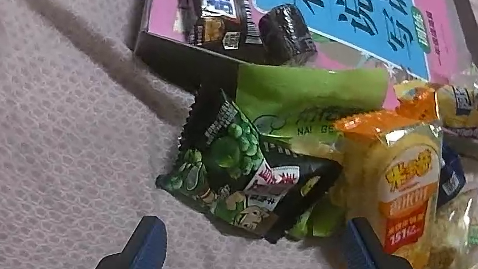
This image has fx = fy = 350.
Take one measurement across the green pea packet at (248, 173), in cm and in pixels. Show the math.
Physical size ≈ 6.5 cm
Edge pixels: (181, 133), (307, 209)
Apparent size = √((307 − 181)² + (209 − 133)²) = 147 px
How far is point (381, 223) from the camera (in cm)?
14.7
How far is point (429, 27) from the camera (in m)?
0.294
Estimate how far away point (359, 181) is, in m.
0.142
